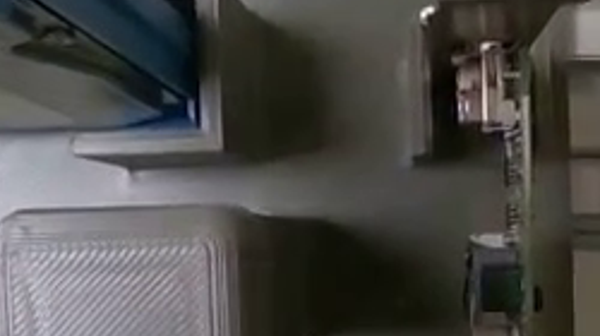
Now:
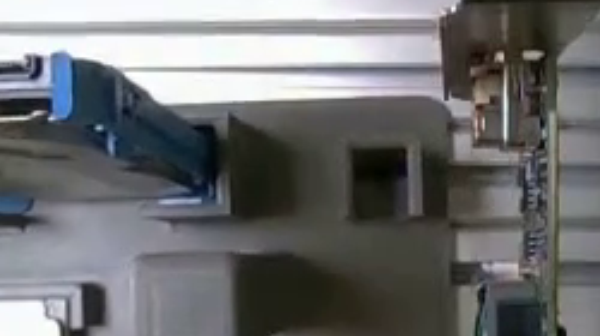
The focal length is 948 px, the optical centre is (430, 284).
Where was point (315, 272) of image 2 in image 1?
[358, 240]
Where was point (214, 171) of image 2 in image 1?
[196, 77]
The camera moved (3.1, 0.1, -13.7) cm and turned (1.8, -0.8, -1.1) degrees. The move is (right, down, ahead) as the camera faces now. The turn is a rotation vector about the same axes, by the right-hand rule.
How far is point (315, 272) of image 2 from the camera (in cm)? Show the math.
Match in image 1: (358, 240)
Lens distortion: small
With the camera's turn undone = (358, 240) rotated by (-1.8, 0.8, 1.1) degrees = (372, 269)
Shift in x = 372 - 315 = 57 px
Pixels from centre = 372 - 430 = -58 px
Depth = (focal length * move right - pixels from centre * move ahead) / shift = (948 * 3.1 - (-58) * (-13.7)) / 57 = (2938.8 - 794.6) / 57 = 2144.2 / 57 = 37.6 cm
